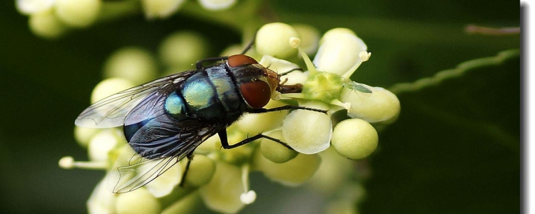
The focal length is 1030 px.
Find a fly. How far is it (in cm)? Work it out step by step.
Location: (183, 115)
Opposite edges: (77, 125), (299, 85)
Apparent size = √((299 − 77)² + (125 − 85)²) = 226 px
Actual size ≈ 1.3 cm
Depth = focal length × actual size ÷ apparent size = 1030 × 1.3 ÷ 226 = 5.9 cm
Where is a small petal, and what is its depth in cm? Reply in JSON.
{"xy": [307, 129], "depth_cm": 5.7}
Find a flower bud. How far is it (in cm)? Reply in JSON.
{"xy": [289, 168], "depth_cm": 6.0}
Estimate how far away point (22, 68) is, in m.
0.078
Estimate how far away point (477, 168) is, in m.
0.063
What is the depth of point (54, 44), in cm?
7.9
